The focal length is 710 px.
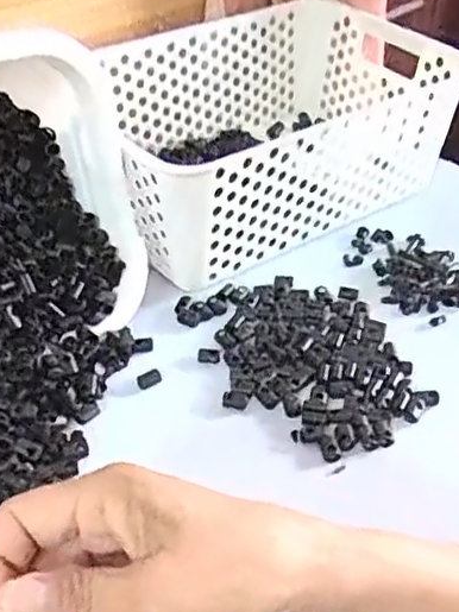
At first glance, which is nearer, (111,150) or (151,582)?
(151,582)

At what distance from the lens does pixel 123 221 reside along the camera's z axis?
475mm

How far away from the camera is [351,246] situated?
58.1cm

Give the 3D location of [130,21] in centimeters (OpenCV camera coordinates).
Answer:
(-8.7, -25.0, 64.5)

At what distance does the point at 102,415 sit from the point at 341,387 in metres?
0.151

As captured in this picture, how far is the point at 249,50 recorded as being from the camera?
2.175ft

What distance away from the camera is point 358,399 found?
0.447m

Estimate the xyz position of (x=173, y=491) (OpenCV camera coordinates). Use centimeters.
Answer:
(-2.1, 7.0, 26.8)

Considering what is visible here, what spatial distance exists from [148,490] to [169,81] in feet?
1.475

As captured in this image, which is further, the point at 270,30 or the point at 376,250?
the point at 270,30

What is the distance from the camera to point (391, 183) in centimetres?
60.2

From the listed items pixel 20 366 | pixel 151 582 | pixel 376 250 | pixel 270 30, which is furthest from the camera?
pixel 270 30

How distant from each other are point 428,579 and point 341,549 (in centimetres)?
3.9

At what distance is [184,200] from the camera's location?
46.7 centimetres

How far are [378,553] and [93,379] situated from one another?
0.225 metres

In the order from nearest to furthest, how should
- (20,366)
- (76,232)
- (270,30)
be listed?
(20,366) → (76,232) → (270,30)

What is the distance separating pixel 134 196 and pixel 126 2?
0.745ft

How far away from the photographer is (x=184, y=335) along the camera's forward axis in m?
0.495

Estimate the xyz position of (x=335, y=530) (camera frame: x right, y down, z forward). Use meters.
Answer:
(0.042, 0.090, 0.279)

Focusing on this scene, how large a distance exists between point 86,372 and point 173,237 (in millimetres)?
116

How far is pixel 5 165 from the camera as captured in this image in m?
0.452

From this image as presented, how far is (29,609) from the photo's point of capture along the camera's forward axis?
24.6cm

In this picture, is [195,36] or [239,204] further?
[195,36]
